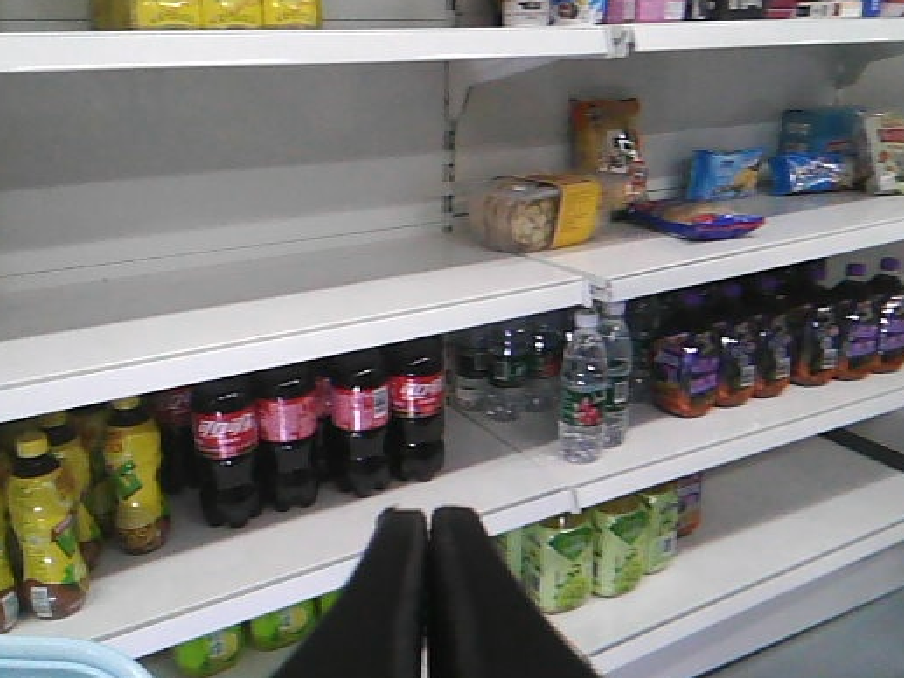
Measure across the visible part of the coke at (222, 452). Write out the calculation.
True size ~ 6.8 cm
Edge pixels: (199, 455), (256, 449)
Size in pixels = sqrt((256 - 199)**2 + (455 - 449)**2) = 57 px
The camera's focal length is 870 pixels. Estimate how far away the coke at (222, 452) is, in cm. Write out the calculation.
Distance = focal length * true size / size in pixels = 870 * 6.8 / 57 = 103.8 cm
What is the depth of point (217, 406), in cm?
103.7
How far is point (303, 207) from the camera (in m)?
1.222
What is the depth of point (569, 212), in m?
1.210
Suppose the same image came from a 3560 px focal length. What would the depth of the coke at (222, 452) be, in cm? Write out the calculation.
Distance = focal length * true size / size in pixels = 3560 * 6.8 / 57 = 424.7 cm
